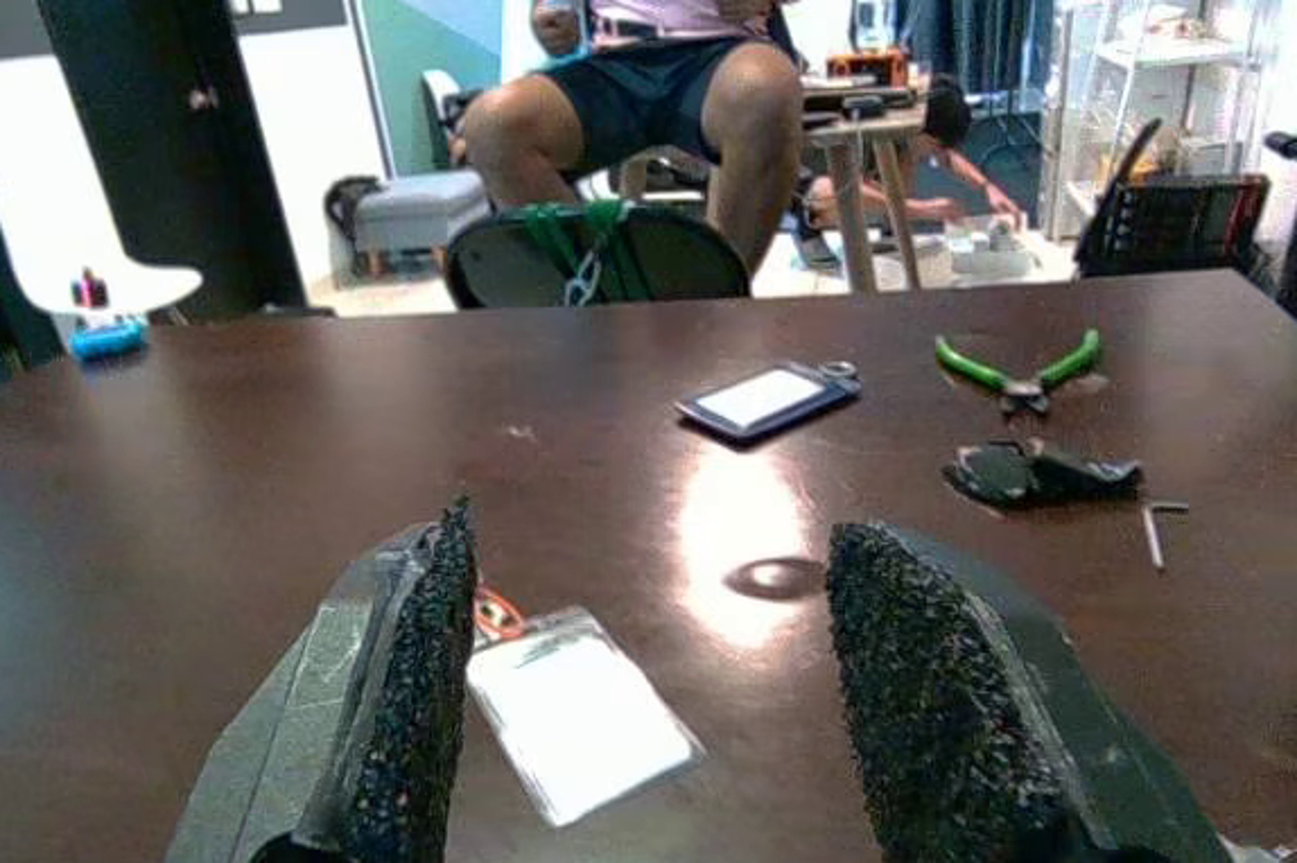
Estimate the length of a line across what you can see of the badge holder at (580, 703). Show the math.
True size: about 6.4 cm
Edges: (503, 748), (640, 669)
Size in pixels = sqrt((640 - 503)^2 + (748 - 669)^2) = 158 px
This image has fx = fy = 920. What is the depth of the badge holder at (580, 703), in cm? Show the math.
Depth = focal length * true size / size in pixels = 920 * 6.4 / 158 = 37.3 cm
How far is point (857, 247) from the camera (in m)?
1.550
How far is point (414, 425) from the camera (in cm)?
65.0
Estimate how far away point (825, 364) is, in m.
0.636
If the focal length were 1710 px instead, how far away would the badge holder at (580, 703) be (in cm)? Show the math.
Depth = focal length * true size / size in pixels = 1710 * 6.4 / 158 = 69.3 cm
